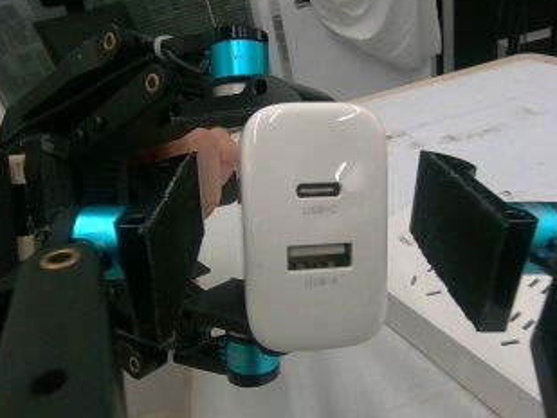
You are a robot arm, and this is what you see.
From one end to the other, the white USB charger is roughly 2 inches.
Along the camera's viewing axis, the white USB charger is 3 inches out.
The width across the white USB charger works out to 1 inch.
